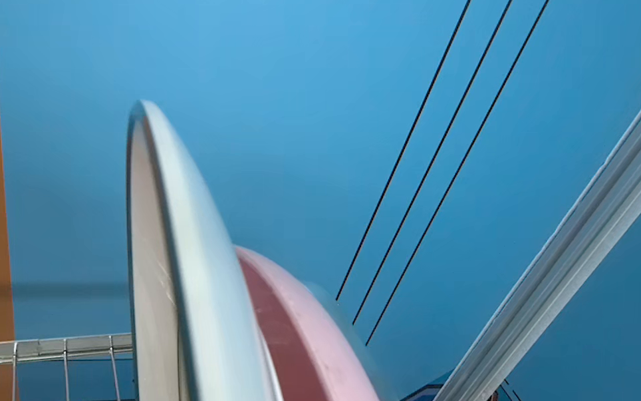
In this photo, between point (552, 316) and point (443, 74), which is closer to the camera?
point (443, 74)

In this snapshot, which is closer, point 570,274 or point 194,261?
point 194,261

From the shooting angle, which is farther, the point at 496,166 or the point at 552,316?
the point at 552,316

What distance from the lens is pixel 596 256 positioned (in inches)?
21.41

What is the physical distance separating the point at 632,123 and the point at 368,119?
1.001 ft

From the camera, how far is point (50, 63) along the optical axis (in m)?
0.298

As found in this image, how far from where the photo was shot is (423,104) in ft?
1.354

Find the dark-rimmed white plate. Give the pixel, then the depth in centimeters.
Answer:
(213, 361), 6.9 centimeters

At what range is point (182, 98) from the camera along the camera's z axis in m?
0.339

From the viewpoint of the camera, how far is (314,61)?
36.0 centimetres

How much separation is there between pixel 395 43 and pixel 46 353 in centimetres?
31.9

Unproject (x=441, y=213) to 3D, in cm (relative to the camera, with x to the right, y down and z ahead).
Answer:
(12.7, 1.6, 49.1)

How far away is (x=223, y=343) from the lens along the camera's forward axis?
0.234 feet

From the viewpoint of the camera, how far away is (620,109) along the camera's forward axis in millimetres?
494

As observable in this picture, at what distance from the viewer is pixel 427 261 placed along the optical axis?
52.5 centimetres

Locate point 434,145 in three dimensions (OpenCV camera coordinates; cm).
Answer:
(10.6, -4.6, 44.1)

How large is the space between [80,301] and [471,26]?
0.404m

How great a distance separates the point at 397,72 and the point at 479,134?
115 millimetres
